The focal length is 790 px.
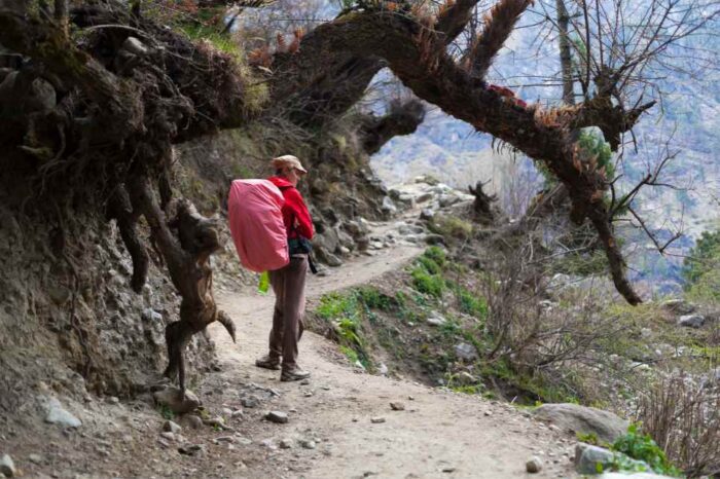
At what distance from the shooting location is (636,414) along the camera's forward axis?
7.66m

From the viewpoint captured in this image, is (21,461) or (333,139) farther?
(333,139)

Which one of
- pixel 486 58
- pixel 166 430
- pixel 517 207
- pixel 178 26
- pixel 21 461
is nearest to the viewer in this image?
pixel 21 461

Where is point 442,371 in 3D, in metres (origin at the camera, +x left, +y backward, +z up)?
(-1.23, -11.79, -1.97)

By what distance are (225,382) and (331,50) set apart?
3.49 m

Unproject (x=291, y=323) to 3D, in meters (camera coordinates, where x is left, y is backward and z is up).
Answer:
(0.61, -7.09, -0.75)

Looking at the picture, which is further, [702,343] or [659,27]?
[702,343]

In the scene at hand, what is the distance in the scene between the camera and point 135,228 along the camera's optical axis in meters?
5.56

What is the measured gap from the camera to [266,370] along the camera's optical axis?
24.5 feet

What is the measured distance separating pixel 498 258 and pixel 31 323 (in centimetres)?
976

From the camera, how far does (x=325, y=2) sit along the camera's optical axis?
1859 cm

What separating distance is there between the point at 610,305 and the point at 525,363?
5.41 feet

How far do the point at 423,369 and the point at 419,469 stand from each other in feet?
23.4

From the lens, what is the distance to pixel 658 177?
9.48m

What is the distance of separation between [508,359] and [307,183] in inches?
297

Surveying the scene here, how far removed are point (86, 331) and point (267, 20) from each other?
9.18m

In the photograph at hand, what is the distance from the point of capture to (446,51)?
825 centimetres

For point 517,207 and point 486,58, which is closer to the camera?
point 486,58

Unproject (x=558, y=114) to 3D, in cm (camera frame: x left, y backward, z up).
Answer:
(-215, -860, 136)

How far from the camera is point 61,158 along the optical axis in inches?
192

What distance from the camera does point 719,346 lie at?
10.0m

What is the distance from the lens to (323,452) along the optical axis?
5.23 metres

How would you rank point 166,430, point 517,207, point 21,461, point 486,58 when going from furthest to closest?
point 517,207
point 486,58
point 166,430
point 21,461
